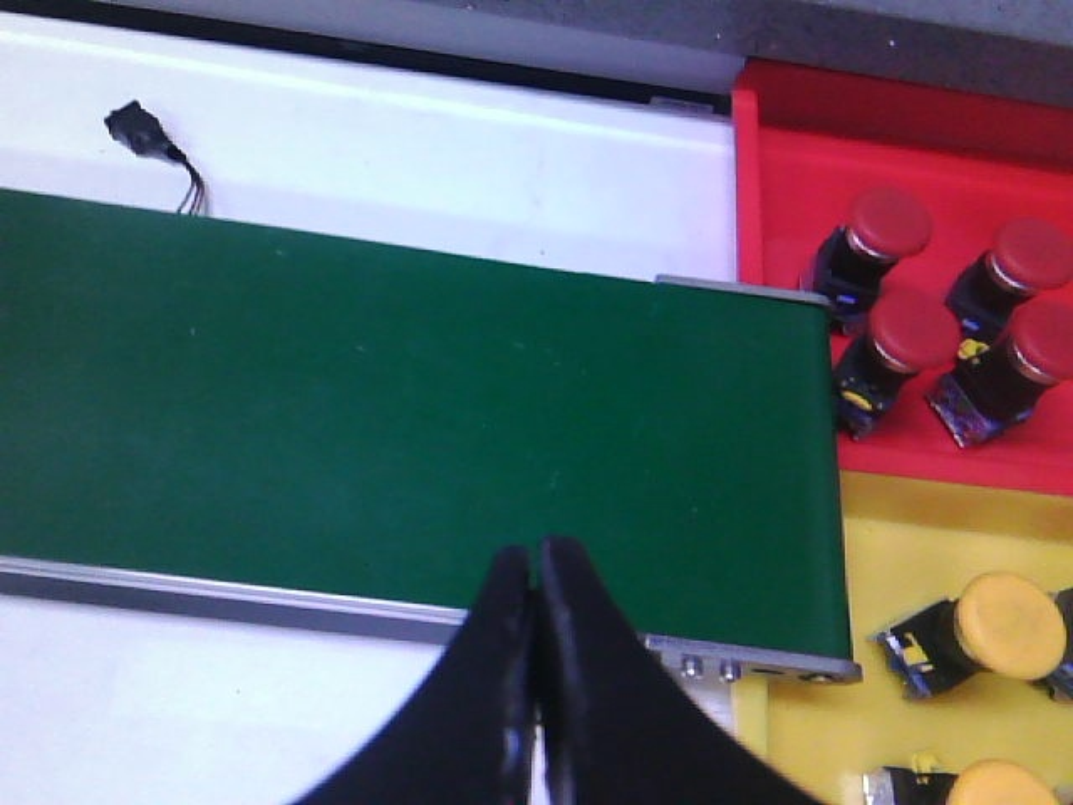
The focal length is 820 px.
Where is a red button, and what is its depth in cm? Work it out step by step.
Location: (889, 222)
Edge pixels: (861, 192), (919, 250)
Apparent size = √((919 − 861)² + (250 − 192)²) = 82 px
Physical size ≈ 3.6 cm
Distance = focal length × physical size / apparent size = 820 × 3.6 / 82 = 36.0 cm
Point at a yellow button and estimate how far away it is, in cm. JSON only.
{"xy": [1008, 621], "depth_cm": 29.3}
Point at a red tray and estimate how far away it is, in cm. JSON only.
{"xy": [825, 135], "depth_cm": 49.1}
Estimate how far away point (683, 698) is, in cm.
7.5
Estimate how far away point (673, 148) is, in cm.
48.1
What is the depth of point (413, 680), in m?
0.338
